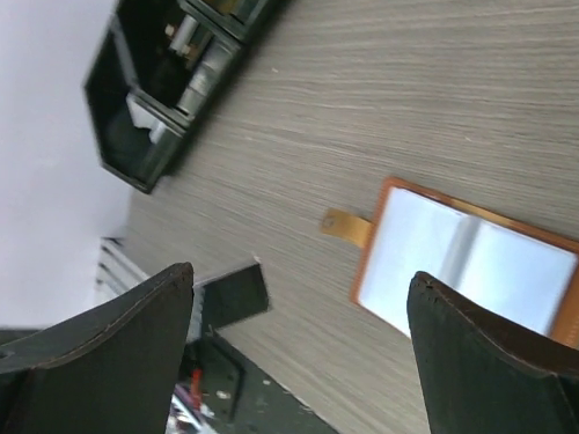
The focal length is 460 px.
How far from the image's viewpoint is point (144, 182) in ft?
1.843

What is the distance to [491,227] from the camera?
0.885ft

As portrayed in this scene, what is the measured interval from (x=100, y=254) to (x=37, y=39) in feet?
1.087

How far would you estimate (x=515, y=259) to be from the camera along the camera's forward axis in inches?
10.13

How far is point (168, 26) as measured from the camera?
1.800 ft

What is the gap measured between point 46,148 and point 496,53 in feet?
1.994

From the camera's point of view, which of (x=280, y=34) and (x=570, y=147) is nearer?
(x=570, y=147)

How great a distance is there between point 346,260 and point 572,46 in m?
0.209

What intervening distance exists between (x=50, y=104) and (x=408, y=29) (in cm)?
52.5

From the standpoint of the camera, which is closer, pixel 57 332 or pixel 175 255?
pixel 57 332

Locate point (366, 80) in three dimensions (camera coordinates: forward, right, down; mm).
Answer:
(356, 61, -107)

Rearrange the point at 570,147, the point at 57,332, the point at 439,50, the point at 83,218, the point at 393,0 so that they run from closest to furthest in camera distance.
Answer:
the point at 57,332 < the point at 570,147 < the point at 439,50 < the point at 393,0 < the point at 83,218

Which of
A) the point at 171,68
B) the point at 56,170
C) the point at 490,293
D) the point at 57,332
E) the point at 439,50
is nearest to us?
the point at 57,332

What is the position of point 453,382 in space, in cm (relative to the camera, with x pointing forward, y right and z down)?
(10.1, 3.8, 3.8)

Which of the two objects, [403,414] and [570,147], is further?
[403,414]

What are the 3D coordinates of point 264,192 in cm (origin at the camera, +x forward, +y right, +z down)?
(44.6, -2.4, -2.4)

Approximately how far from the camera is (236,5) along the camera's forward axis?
41.7cm

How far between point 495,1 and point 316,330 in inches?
10.99

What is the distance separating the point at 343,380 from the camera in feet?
1.202

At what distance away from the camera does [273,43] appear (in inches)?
17.39

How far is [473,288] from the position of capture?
27.7 centimetres

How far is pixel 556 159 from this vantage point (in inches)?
9.92

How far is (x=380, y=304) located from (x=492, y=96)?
6.31 inches
